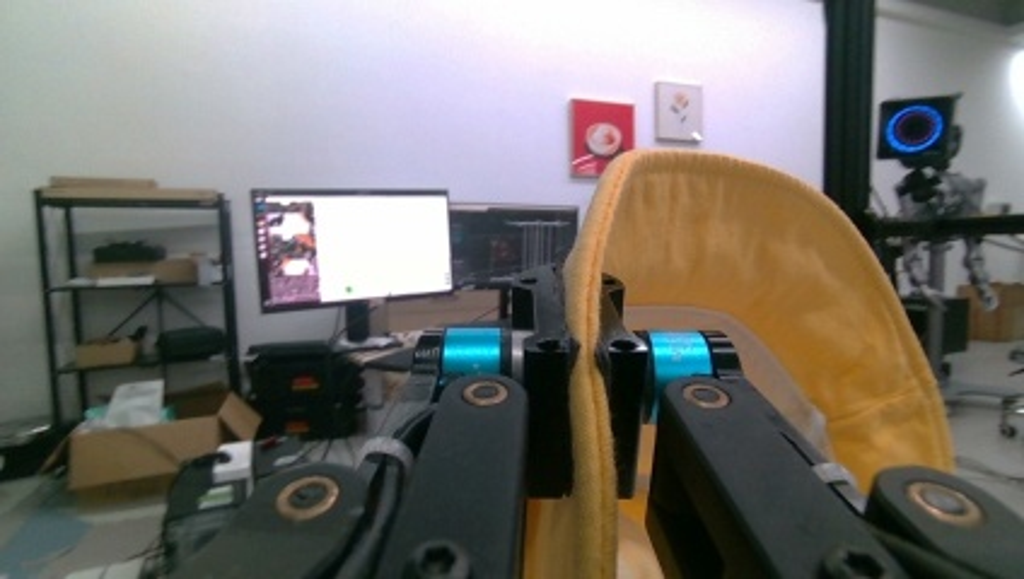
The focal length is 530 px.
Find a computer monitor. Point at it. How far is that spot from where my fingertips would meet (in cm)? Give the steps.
Where the fingertips would meet: pixel (557, 323), depth: about 11.4 cm
Computer monitor: pixel (353, 244), depth: about 166.6 cm
Ahead = object depth - fingertip depth = 166.6 - 11.4 = 155.2 cm
Right of the fingertips: about -51.4 cm
Down from the fingertips: about -14.9 cm
Distance = sqrt(ahead^2 + right^2 + down^2) = sqrt(155.2^2 + (-51.4)^2 + (-14.9)^2) = 164.2 cm
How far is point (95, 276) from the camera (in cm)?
254.6
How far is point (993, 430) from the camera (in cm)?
265.7
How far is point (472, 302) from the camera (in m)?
2.680
